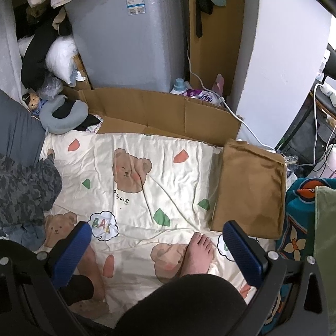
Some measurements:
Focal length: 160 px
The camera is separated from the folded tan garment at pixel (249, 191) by 19.5 inches.
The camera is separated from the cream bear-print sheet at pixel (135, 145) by 29.3 inches.
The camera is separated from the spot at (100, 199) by 24.2 inches.
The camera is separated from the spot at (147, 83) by 25.7 inches.
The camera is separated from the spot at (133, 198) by 24.2 inches.
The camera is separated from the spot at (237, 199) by 19.5 inches.
